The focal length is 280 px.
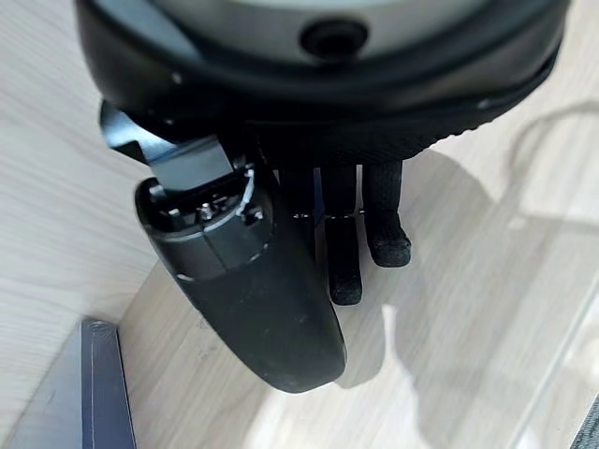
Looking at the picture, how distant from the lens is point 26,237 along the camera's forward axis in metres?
0.25

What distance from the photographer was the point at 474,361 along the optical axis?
107mm

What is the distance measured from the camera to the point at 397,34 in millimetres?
44

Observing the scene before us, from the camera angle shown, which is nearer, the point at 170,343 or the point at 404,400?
the point at 404,400

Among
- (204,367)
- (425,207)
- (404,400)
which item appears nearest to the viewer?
(404,400)

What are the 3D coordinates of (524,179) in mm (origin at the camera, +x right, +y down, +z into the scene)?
(99, -24, 123)

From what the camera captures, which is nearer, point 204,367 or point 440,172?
point 440,172

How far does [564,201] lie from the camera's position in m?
0.11

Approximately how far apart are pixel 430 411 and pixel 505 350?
0.04m

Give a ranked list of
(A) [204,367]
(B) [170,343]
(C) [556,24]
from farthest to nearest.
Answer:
(B) [170,343] > (A) [204,367] > (C) [556,24]

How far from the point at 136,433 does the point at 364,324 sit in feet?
0.72

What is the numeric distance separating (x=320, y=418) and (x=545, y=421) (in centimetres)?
8.6

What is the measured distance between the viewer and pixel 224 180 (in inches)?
2.33

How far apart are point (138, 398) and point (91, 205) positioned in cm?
18.3

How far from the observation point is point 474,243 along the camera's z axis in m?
0.12

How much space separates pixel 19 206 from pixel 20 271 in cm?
6.0

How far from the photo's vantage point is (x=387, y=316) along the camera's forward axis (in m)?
0.13

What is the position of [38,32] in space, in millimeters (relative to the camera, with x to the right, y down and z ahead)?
(-202, -158, 218)

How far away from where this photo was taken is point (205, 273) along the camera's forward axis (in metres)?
0.06

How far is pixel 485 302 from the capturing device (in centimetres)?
11.3

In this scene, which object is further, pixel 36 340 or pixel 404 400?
pixel 36 340

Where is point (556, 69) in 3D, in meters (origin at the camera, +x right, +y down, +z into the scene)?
(0.126, -0.080, 0.135)

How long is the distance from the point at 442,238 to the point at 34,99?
0.32 meters
